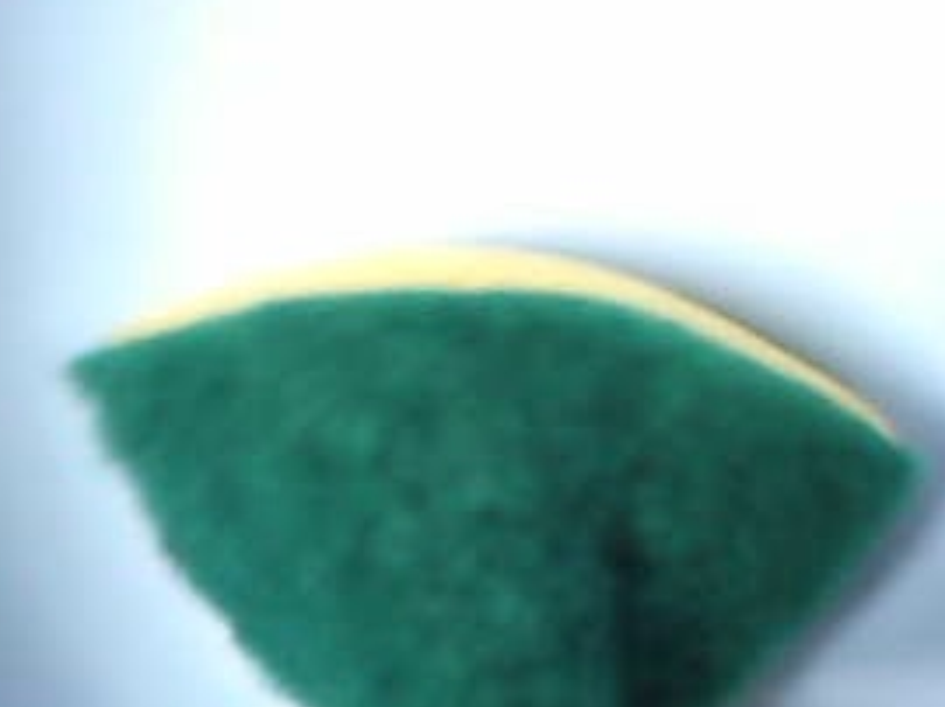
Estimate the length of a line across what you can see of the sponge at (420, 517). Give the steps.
True size ≈ 5.3 cm
Edge pixels: (277, 676), (633, 281)
Size in the image = sqrt((633 - 277)^2 + (676 - 281)^2) = 532 px
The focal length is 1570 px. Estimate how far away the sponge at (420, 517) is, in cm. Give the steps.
Distance from the camera = focal length * true size / size in the image = 1570 * 5.3 / 532 = 15.6 cm
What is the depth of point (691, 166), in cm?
16.0
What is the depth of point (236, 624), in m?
0.16
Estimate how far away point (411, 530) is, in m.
0.15
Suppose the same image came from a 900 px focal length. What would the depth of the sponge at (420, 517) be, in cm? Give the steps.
Distance from the camera = focal length * true size / size in the image = 900 * 5.3 / 532 = 9.0 cm
